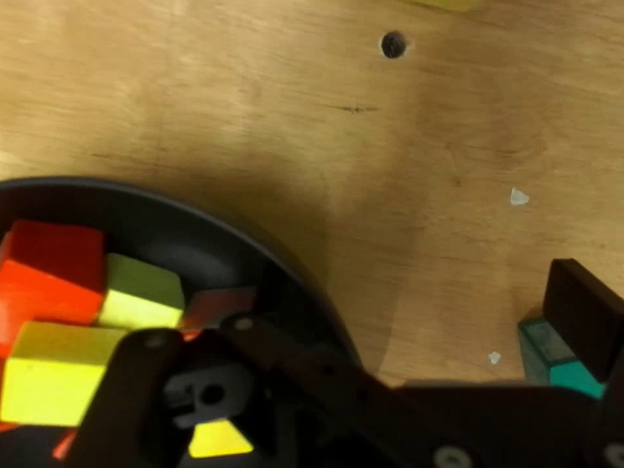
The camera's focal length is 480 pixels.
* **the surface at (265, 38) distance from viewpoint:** 17 cm
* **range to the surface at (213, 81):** 18 cm
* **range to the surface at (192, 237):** 19 cm
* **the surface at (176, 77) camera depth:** 18 cm
